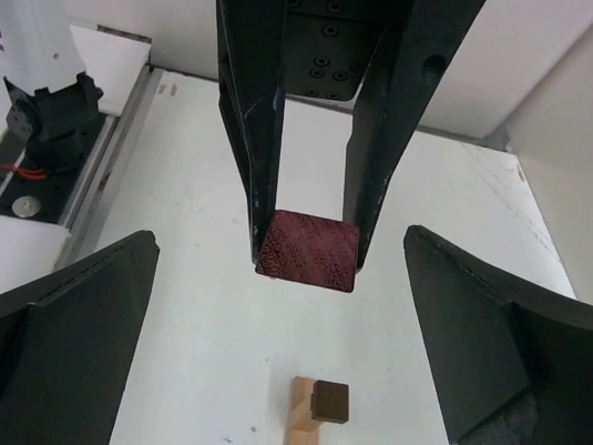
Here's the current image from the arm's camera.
The dark reddish-brown cube is approximately 1.2in in width.
